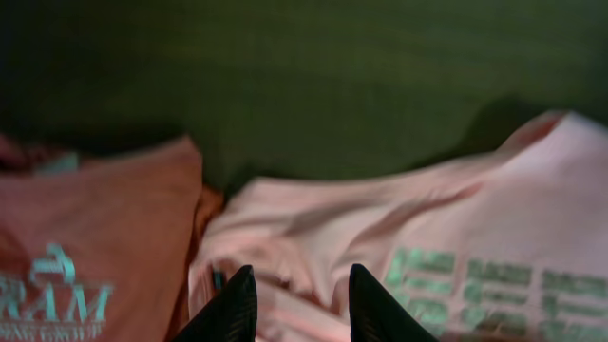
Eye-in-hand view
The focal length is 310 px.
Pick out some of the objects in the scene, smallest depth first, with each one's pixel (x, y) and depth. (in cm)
pink fabric bag: [98, 252], 24.7 cm
pink fabric bag: [509, 243], 29.5 cm

